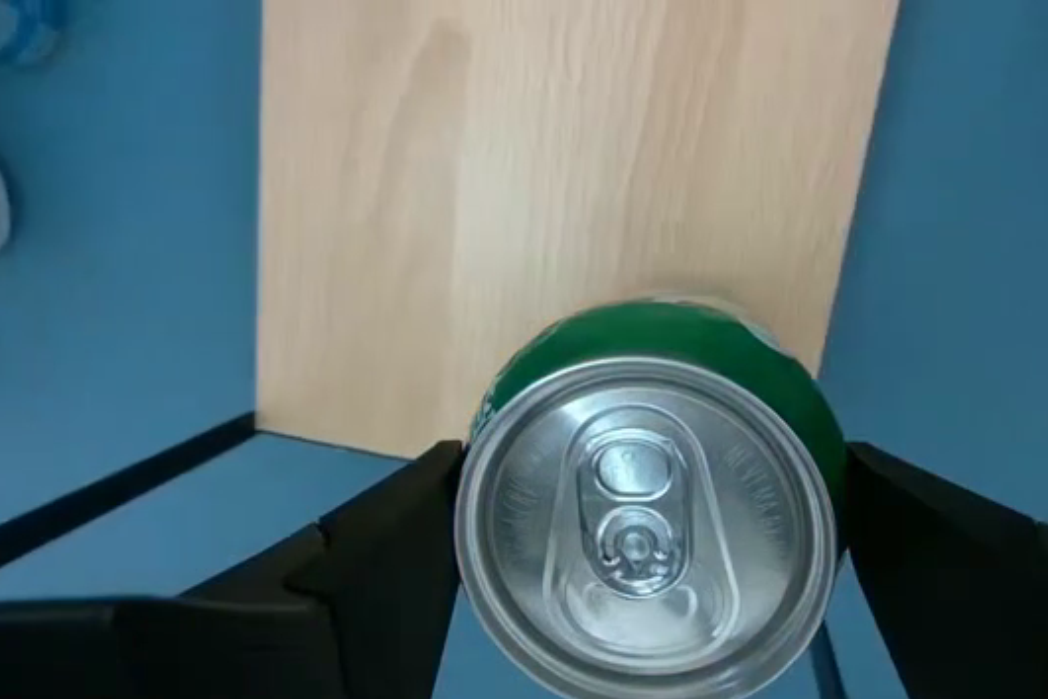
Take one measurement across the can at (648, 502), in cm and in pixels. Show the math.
True span ~ 5.1 cm
Opposite edges: (459, 496), (837, 509)
Span in the image = sqrt((837 - 459)**2 + (509 - 496)**2) = 378 px
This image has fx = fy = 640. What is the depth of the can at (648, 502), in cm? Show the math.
Depth = focal length * true span / span in the image = 640 * 5.1 / 378 = 8.6 cm
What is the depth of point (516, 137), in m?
0.199
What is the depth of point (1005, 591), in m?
0.067
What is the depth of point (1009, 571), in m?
0.066
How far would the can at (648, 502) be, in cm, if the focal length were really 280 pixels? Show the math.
Depth = focal length * true span / span in the image = 280 * 5.1 / 378 = 3.8 cm
